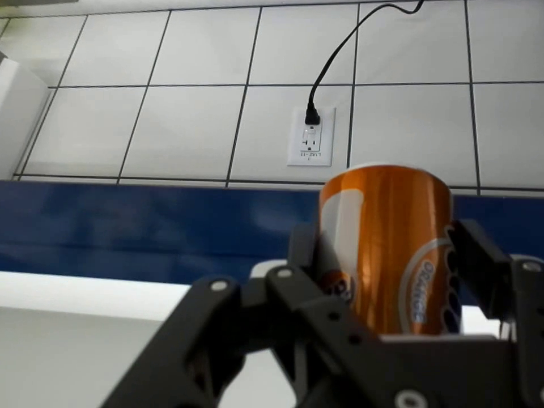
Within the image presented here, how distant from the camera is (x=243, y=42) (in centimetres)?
83.9

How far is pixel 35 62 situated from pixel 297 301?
1022mm

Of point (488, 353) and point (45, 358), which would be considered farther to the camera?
point (45, 358)

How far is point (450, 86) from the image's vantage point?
0.705 meters

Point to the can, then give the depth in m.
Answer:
[389,226], 0.141 m

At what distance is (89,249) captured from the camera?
1.018ft

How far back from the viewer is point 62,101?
868 millimetres

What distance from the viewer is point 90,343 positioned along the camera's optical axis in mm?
609

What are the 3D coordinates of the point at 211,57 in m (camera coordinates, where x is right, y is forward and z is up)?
(-0.118, 0.840, 0.292)

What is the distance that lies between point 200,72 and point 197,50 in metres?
0.061

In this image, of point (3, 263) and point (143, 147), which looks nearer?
point (3, 263)

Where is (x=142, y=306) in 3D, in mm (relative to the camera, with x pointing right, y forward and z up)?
(-125, 418, -101)

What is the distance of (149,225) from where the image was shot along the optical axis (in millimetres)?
308

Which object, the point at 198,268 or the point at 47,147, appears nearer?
the point at 198,268

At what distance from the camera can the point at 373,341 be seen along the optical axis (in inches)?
3.41

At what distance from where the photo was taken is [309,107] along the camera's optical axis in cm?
72.7

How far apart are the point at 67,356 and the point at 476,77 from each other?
78.4 cm

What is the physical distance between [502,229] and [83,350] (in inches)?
22.51
